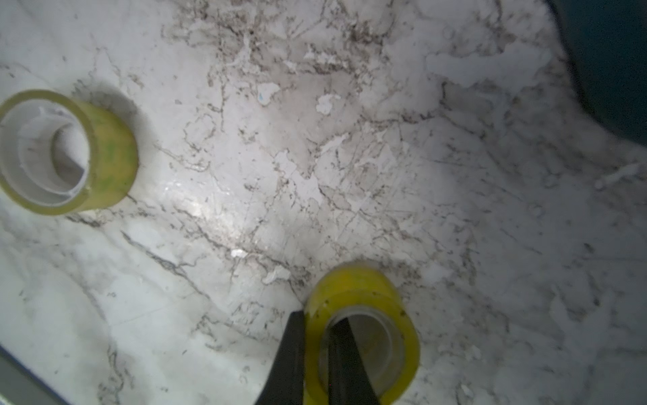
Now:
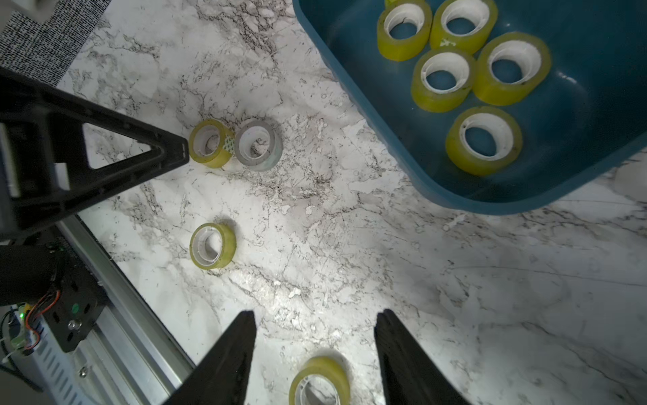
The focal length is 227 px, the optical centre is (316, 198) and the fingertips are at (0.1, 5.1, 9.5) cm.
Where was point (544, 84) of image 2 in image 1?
out of view
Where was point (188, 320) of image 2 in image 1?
[27, 311]
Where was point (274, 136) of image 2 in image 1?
out of view
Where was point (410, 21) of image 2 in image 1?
out of view
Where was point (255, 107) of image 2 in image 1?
out of view
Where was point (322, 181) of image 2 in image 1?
[364, 37]
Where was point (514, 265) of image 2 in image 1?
out of view
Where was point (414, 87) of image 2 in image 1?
out of view
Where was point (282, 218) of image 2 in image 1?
[258, 114]
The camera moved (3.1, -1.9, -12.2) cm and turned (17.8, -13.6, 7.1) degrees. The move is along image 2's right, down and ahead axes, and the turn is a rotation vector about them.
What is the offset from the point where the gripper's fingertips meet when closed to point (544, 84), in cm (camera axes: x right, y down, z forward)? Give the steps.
Match in image 1: out of view, so can't triangulate
Estimated depth ~ 18.1 cm
Right of the camera ~ 18.3 cm
Down from the camera ~ -8.4 cm
Offset = (right, down, depth) - fingertips = (18.3, -8.4, 18.1) - (0.1, 5.1, 9.5) = (18.2, -13.5, 8.6) cm
Between the fingers? no
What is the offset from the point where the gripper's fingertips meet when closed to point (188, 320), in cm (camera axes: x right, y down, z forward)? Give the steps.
Match in image 1: (27, 311)
Lens distortion: small
With the camera's turn undone = (27, 311) rotated by (-17.8, 13.6, -7.1) degrees = (111, 408)
Shift in y = 408 - 320 = 88 px
Pixels from centre = 408 - 198 = 210 px
Depth = (focal length * move down - pixels from centre * move ahead) / shift = (227 * (-1.9) - 210 * (-12.2)) / 88 = (-431.3 - (-2562)) / 88 = 2130.7 / 88 = 24.2 cm
Right of the camera ~ -13.6 cm
Down from the camera ~ 12.2 cm
Offset = (right, down, depth) - fingertips = (-13.6, 12.2, 24.2) - (0.1, 5.1, 9.5) = (-13.7, 7.1, 14.7) cm
Between the fingers? no
